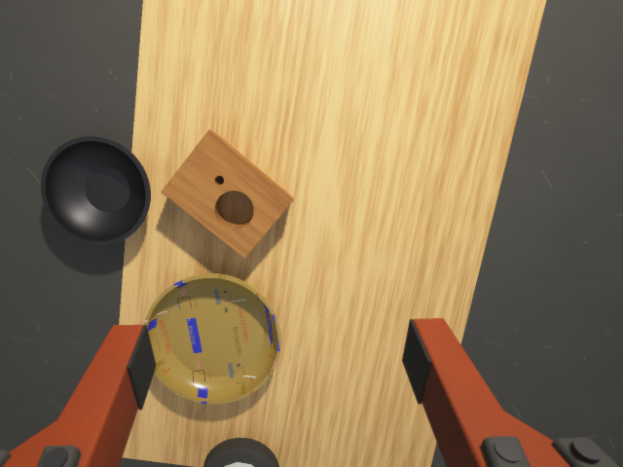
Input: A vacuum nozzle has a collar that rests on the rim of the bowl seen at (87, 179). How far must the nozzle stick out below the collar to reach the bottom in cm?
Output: around 2.7 centimetres
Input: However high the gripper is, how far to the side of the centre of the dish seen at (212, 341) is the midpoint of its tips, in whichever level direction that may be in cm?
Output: around 15.0 centimetres
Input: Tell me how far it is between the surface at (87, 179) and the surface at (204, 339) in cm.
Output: around 20.6 centimetres
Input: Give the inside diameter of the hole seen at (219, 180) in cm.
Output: around 0.9 centimetres
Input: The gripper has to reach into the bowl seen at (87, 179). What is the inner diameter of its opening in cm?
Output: around 9.5 centimetres
